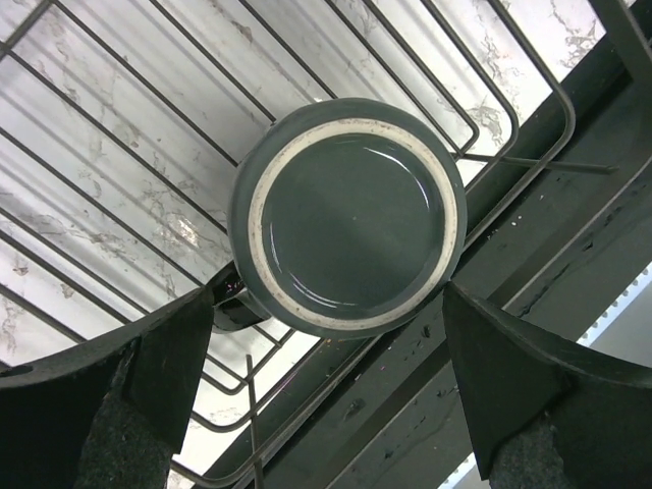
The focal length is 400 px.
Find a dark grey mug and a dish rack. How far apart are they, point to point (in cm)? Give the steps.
Dark grey mug: at (347, 213), depth ~ 13.2 cm
Dish rack: at (28, 234), depth ~ 21.3 cm
Gap across the image ~ 16.9 cm
Depth gap = 21.3 - 13.2 = 8.1 cm
Straight-line distance = sqrt(gap across the image**2 + depth gap**2) = sqrt(16.9**2 + 8.1**2) = 18.7 cm
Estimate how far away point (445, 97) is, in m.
0.238
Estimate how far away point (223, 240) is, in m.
0.234
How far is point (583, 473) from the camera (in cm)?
7.0
